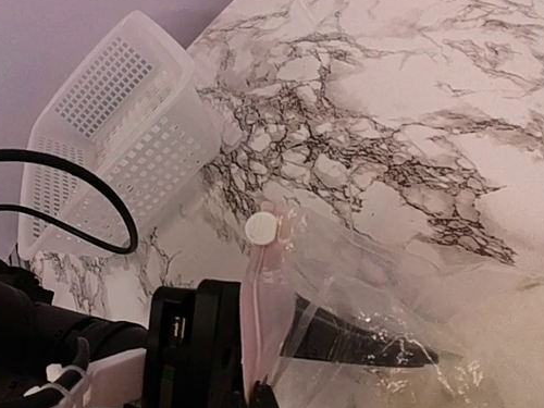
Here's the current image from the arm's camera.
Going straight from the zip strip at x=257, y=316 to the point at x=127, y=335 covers 3 inches.
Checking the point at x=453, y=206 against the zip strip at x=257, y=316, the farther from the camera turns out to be the point at x=453, y=206.
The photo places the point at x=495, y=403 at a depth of 7 inches.
